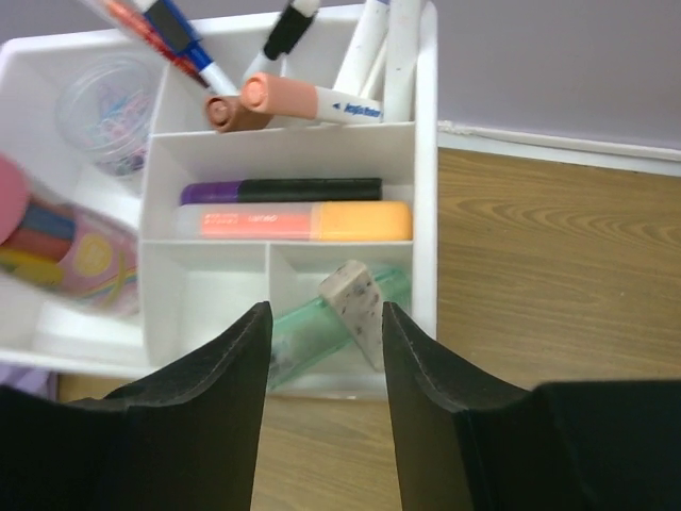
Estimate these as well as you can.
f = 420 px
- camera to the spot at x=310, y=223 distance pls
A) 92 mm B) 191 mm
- B) 191 mm
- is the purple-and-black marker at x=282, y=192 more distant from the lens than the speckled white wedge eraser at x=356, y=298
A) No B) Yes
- B) Yes
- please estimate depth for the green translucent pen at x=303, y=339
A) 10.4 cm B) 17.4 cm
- B) 17.4 cm
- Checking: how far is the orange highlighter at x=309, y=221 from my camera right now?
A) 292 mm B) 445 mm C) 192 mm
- C) 192 mm
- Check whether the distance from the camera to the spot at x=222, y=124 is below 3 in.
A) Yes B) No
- B) No
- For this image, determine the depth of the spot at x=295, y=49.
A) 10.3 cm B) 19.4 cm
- B) 19.4 cm
